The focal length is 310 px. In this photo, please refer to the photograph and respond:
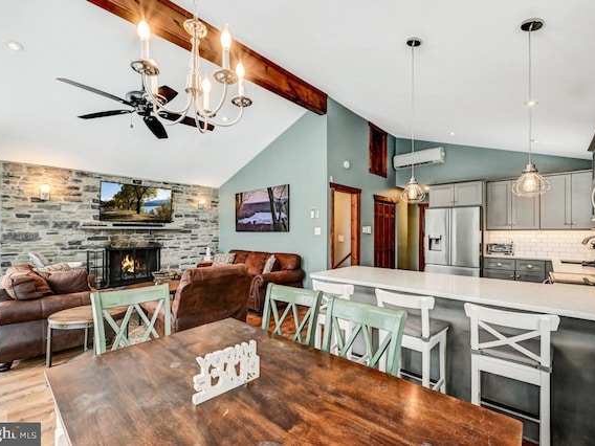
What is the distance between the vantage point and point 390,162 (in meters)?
6.65

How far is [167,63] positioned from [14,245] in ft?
13.0

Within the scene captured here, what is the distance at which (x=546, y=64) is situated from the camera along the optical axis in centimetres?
243

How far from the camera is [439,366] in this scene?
2317 mm

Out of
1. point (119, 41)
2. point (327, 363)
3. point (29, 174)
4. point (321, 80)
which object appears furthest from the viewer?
point (29, 174)

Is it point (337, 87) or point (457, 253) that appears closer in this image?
point (337, 87)

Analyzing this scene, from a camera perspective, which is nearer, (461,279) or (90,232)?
(461,279)

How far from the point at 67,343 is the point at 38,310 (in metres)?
0.45

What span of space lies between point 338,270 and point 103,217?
4856 mm

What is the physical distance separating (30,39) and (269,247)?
4293mm

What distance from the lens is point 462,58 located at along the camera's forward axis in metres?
2.68

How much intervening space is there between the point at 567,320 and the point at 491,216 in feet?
12.7

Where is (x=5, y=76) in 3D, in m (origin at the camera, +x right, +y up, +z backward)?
(-3.26, 1.64, -3.52)

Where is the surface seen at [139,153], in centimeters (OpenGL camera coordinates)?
(-282, 125, -557)

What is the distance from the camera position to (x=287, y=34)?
3137 millimetres

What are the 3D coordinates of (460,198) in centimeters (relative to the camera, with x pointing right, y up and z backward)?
(294, 44, -547)

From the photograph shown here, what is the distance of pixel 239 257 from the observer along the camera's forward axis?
636cm

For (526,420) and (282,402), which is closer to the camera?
(282,402)

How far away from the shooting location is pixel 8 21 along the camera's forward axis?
2.85m

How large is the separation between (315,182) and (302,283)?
67.6 inches

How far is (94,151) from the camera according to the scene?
5.24 meters

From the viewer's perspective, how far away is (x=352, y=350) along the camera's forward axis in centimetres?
284

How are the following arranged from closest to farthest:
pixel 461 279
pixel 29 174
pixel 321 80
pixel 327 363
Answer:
pixel 327 363
pixel 461 279
pixel 321 80
pixel 29 174
